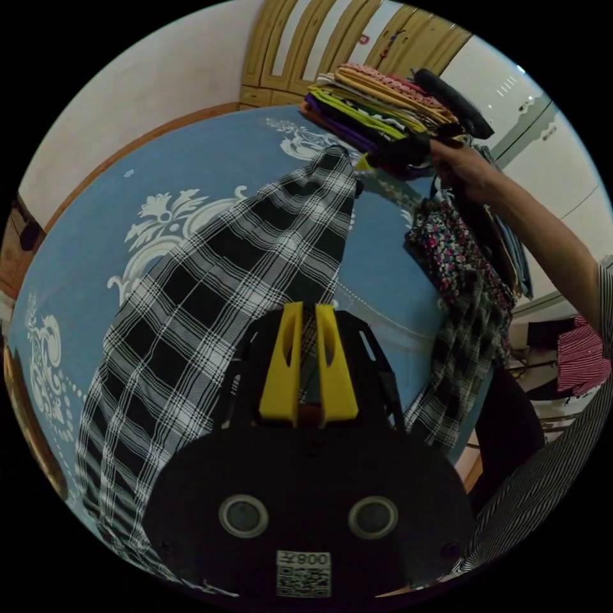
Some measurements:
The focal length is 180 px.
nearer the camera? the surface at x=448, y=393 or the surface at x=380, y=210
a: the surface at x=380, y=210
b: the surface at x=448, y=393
b
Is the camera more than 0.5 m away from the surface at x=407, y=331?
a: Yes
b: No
b
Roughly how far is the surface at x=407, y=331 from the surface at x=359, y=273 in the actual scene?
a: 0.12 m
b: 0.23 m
a
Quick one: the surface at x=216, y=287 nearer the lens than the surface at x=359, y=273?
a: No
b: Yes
b
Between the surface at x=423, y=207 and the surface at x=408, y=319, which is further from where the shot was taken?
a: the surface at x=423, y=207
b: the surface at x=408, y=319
a
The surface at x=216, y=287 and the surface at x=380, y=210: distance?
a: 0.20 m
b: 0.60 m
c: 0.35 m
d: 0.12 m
c
